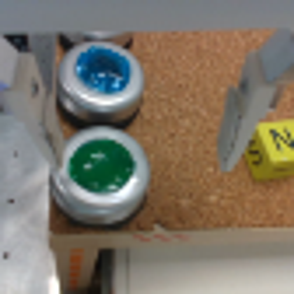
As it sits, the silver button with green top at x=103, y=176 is 4 centimetres tall.
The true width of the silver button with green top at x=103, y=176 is 6 centimetres.
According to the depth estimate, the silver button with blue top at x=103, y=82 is 28 centimetres from the camera.
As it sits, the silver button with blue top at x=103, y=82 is 5 centimetres tall.
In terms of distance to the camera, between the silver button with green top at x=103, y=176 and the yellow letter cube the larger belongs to the yellow letter cube.
